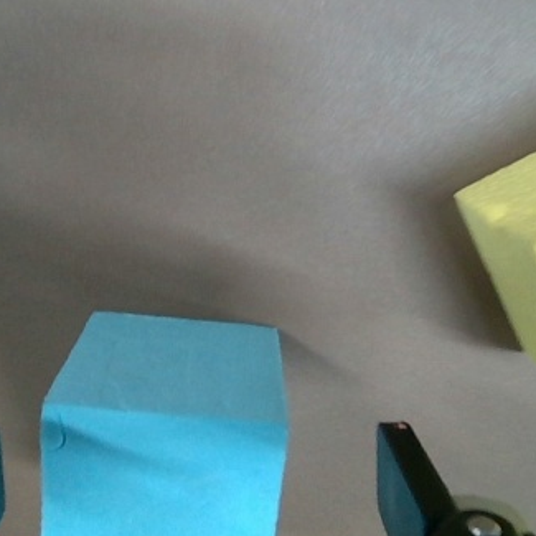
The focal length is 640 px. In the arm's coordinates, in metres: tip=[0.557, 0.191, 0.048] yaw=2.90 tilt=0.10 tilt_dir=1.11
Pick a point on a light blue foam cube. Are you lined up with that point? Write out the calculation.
Light blue foam cube: at (165, 454)
Spot straight below the gripper: (191, 432)
Error right in the picture ≈ -0.005 m
Error up in the picture ≈ 0.000 m
Picture right, in the arm's axes = (cos(yaw), sin(yaw)) = (cos(2.90), sin(2.90)) = (-0.971, 0.239)
Picture up, in the arm's axes = (-sin(yaw), cos(yaw)) = (-0.239, -0.971)
Move = error right × picture right + error up × picture up = -0.005 × (-0.971, 0.239) + 0.000 × (-0.239, -0.971) = (0.005, -0.001) m
New position = tip + move = (0.557, 0.191) + (0.005, -0.001) = (0.562, 0.190) m
Distance to move = √(0.005² + (-0.001)²) = 0.005 m
Lined up (within 0.02 m)? 0.005 < 0.02, so yes
